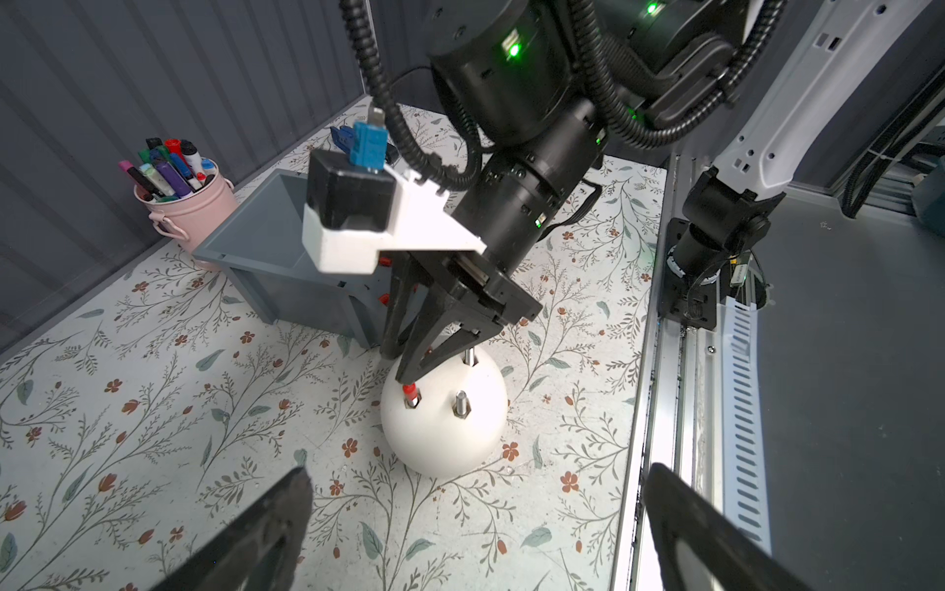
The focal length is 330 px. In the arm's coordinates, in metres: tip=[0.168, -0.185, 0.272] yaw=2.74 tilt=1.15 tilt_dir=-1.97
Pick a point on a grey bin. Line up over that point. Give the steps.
Grey bin: pixel (256, 246)
Where the gripper would land: (471, 552)
Offset right in the picture ≈ -0.272 m
Offset up in the picture ≈ 0.288 m
Picture right, in the arm's axes = (cos(yaw), sin(yaw)) = (cos(2.74), sin(2.74)) = (-0.920, 0.391)
Picture up, in the arm's axes = (-sin(yaw), cos(yaw)) = (-0.391, -0.920)
Move = offset right × picture right + offset up × picture up = -0.272 × (-0.920, 0.391) + 0.288 × (-0.391, -0.920) = (0.138, -0.371) m
New position = tip + move = (0.168, -0.185) + (0.138, -0.371) = (0.306, -0.556) m
Length of the move = √(0.138² + (-0.371)²) = 0.396 m
Already lined up (within 0.02 m)? 0.396 ≥ 0.02, so no
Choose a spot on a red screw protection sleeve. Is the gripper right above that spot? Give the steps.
Red screw protection sleeve: pixel (409, 392)
Where the gripper would land: (471, 552)
Offset right in the picture ≈ -0.048 m
Offset up in the picture ≈ 0.084 m
Picture right, in the arm's axes = (cos(yaw), sin(yaw)) = (cos(2.74), sin(2.74)) = (-0.920, 0.391)
Picture up, in the arm's axes = (-sin(yaw), cos(yaw)) = (-0.391, -0.920)
Move = offset right × picture right + offset up × picture up = -0.048 × (-0.920, 0.391) + 0.084 × (-0.391, -0.920) = (0.011, -0.096) m
New position = tip + move = (0.168, -0.185) + (0.011, -0.096) = (0.179, -0.281) m
Length of the move = √(0.011² + (-0.096)²) = 0.097 m
Lined up (within 0.02 m)? 0.097 ≥ 0.02, so no
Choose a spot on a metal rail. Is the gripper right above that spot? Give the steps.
Metal rail: pixel (684, 358)
Where the gripper would land: (471, 552)
Offset right in the picture ≈ 0.272 m
Offset up in the picture ≈ 0.188 m
Picture right, in the arm's axes = (cos(yaw), sin(yaw)) = (cos(2.74), sin(2.74)) = (-0.920, 0.391)
Picture up, in the arm's axes = (-sin(yaw), cos(yaw)) = (-0.391, -0.920)
Move = offset right × picture right + offset up × picture up = 0.272 × (-0.920, 0.391) + 0.188 × (-0.391, -0.920) = (-0.324, -0.067) m
New position = tip + move = (0.168, -0.185) + (-0.324, -0.067) = (-0.156, -0.252) m
Length of the move = √((-0.324)² + (-0.067)²) = 0.331 m
Lined up (within 0.02 m)? 0.331 ≥ 0.02, so no
